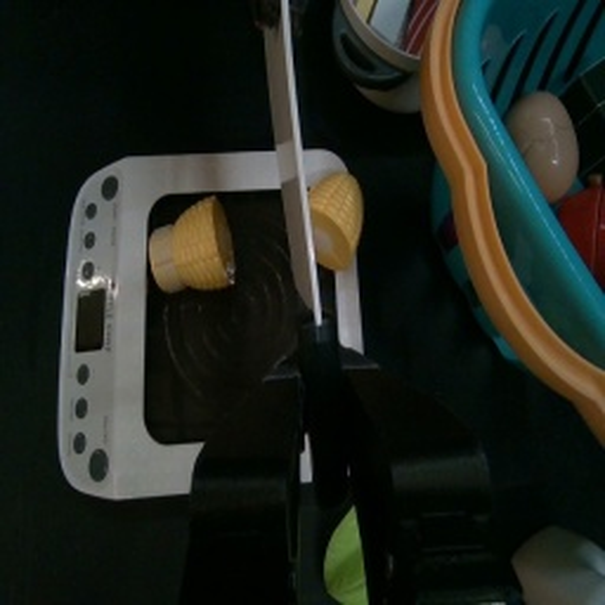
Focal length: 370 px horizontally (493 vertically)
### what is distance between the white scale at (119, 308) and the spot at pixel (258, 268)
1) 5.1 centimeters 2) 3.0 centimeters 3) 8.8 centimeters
3) 8.8 centimeters

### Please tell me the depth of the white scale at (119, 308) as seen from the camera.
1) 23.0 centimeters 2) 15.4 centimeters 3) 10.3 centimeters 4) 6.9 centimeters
1) 23.0 centimeters

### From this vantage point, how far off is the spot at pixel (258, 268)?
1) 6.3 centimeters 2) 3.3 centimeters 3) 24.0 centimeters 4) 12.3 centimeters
3) 24.0 centimeters

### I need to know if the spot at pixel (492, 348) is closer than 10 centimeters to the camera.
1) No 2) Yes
1) No

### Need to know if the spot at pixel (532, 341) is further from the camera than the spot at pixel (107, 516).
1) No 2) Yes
1) No

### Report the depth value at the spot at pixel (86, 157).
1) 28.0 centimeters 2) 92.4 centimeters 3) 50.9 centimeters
1) 28.0 centimeters

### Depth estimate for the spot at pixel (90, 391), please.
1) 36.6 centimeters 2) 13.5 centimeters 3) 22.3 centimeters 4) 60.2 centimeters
3) 22.3 centimeters

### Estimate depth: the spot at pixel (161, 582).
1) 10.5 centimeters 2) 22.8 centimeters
2) 22.8 centimeters

